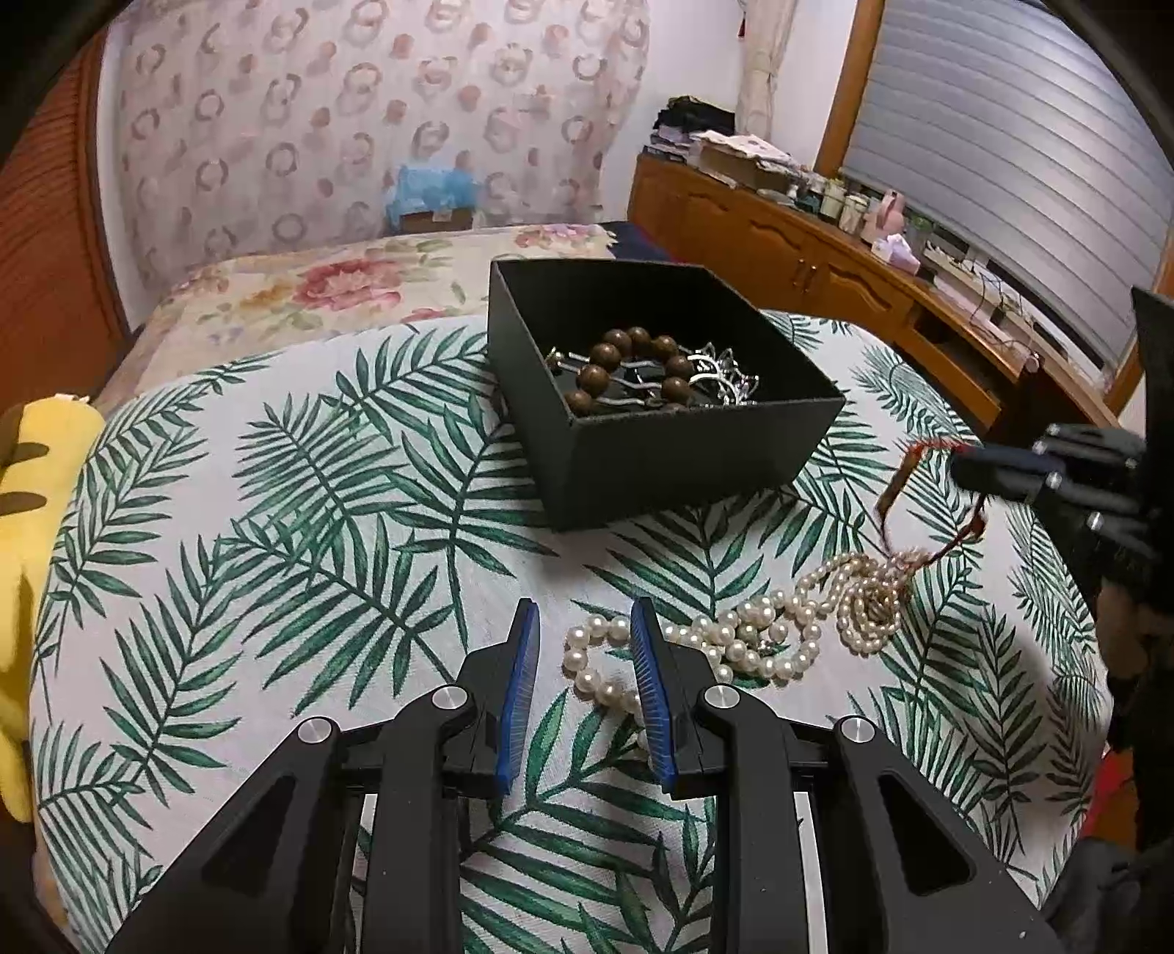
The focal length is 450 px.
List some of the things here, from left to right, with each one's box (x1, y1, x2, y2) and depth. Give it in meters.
- floral bed: [97, 225, 614, 413]; 0.741 m
- blue plastic bag: [385, 165, 477, 231]; 1.441 m
- black box: [488, 259, 845, 530]; 0.146 m
- brown bead bracelet: [547, 326, 695, 417]; 0.194 m
- pearl necklace: [562, 550, 929, 728]; 0.153 m
- wooden cabinet: [628, 169, 685, 261]; 1.768 m
- wooden cabinet: [678, 183, 745, 288]; 1.522 m
- silver jewelry: [686, 342, 760, 406]; 0.206 m
- wooden cabinet: [736, 208, 818, 312]; 1.307 m
- wooden cabinet: [798, 247, 913, 341]; 1.139 m

